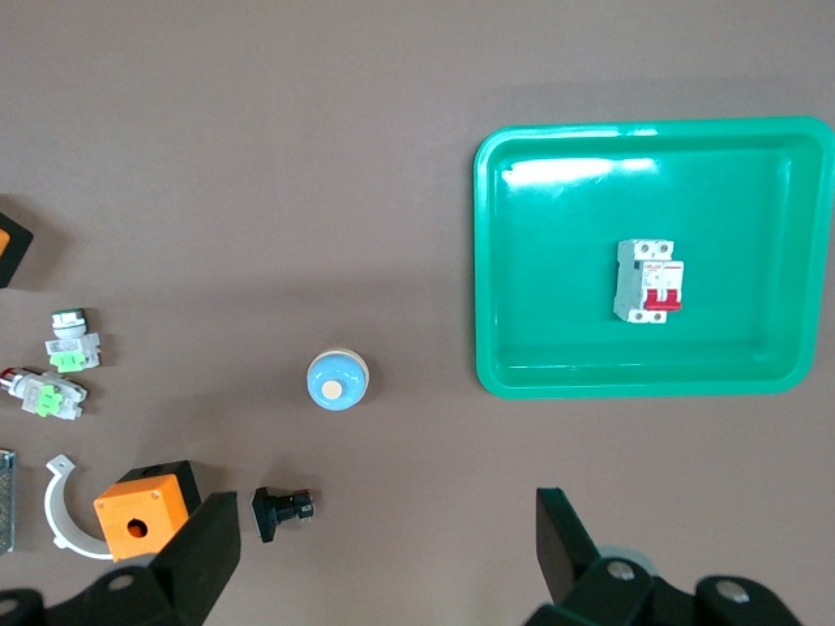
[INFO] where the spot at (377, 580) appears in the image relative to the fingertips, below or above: below
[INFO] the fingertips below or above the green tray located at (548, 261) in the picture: below
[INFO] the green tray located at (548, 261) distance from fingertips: 0.392 m
